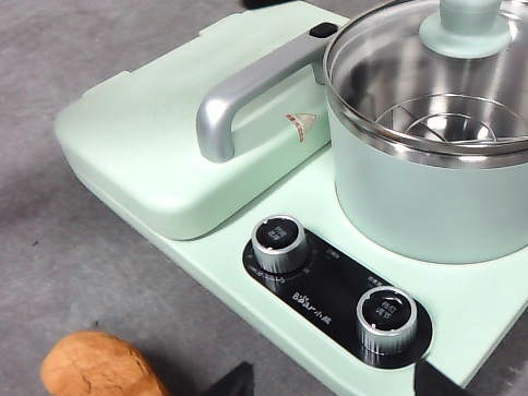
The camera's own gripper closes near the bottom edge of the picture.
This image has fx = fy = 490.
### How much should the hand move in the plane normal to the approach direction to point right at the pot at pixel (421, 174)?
46 mm right and 22 mm up

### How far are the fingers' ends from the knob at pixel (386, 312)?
146 mm

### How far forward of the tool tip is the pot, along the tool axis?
147 mm

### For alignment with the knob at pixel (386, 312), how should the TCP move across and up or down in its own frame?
29 mm right and 51 mm down

